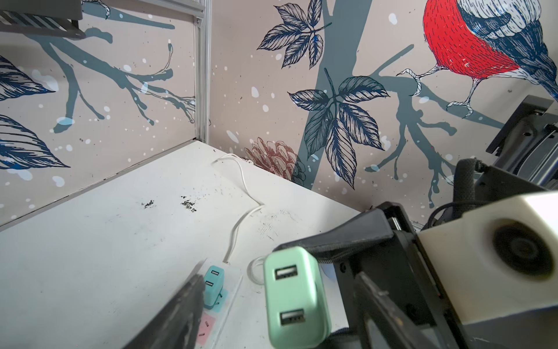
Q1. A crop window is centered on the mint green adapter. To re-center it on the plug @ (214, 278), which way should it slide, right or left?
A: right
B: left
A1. B

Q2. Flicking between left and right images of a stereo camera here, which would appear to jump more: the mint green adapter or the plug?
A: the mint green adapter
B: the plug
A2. A

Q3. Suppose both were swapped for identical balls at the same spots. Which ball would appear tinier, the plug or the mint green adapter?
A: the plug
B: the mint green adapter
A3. A

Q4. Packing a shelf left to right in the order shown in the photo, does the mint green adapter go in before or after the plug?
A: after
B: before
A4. A

